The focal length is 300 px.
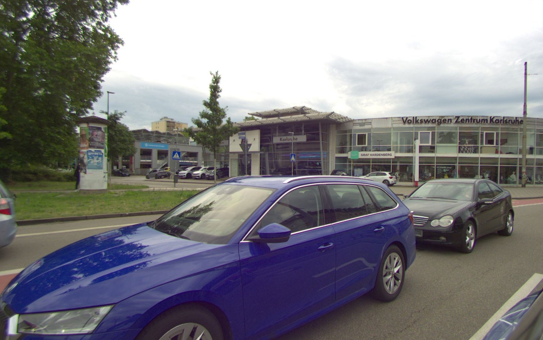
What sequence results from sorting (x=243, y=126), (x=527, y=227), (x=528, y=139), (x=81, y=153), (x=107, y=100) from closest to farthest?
(x=527, y=227), (x=81, y=153), (x=107, y=100), (x=528, y=139), (x=243, y=126)

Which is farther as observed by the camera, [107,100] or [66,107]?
[107,100]

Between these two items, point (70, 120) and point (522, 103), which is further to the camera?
point (522, 103)

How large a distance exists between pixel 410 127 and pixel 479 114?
6535 mm

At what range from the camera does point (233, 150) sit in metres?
42.0

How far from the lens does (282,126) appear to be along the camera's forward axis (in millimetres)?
41837

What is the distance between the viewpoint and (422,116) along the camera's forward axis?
3256 cm

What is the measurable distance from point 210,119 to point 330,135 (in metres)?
23.5

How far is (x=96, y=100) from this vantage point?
26367mm

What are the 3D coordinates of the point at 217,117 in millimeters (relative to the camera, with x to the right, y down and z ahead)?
(-2992, -2770, 16588)

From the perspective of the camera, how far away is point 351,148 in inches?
1548

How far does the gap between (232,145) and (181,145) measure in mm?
37322

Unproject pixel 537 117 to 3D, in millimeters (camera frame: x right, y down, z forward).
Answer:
(28386, -5353, 32550)

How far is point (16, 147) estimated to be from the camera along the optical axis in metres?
21.5

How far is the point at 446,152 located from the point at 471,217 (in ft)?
98.0

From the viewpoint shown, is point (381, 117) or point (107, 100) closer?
point (107, 100)

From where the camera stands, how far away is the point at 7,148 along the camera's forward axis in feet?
69.3

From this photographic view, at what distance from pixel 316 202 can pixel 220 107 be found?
13740 millimetres

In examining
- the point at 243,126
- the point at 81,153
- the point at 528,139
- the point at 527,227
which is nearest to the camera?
the point at 527,227

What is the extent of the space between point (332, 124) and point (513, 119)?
729 inches

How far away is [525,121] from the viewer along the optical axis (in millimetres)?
31158

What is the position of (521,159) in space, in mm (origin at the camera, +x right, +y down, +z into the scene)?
(26440, -1034, 32225)

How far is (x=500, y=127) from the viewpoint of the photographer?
33.4 metres
